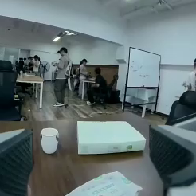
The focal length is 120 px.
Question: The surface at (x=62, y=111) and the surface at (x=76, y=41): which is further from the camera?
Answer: the surface at (x=76, y=41)

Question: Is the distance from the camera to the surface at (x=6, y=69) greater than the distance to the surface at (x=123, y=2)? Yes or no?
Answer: no

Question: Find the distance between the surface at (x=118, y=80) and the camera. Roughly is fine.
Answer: 431 centimeters

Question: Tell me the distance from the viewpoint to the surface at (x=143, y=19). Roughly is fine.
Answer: 328 centimeters

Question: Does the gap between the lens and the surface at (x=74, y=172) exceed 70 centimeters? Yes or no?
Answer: no

